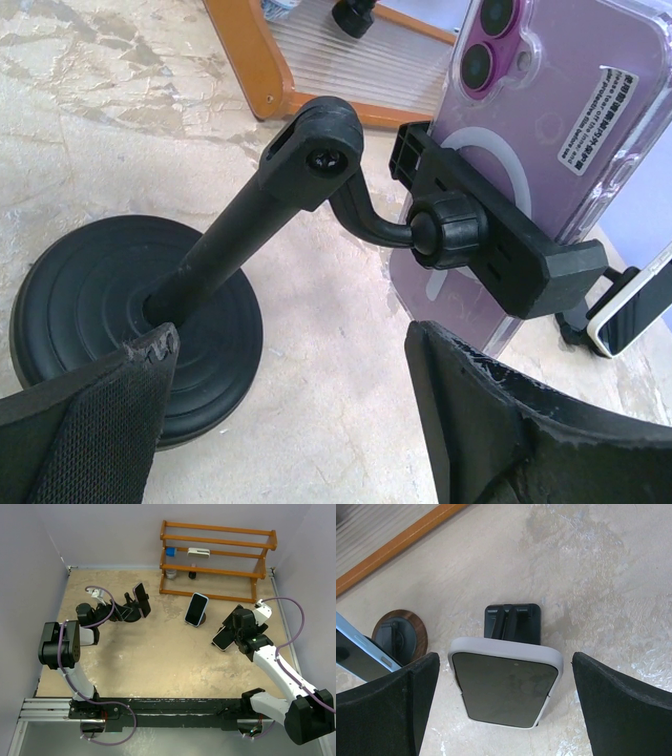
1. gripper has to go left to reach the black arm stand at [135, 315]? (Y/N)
Y.
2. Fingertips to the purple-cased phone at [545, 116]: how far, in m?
0.099 metres.
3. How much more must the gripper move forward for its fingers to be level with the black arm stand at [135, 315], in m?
0.032 metres.
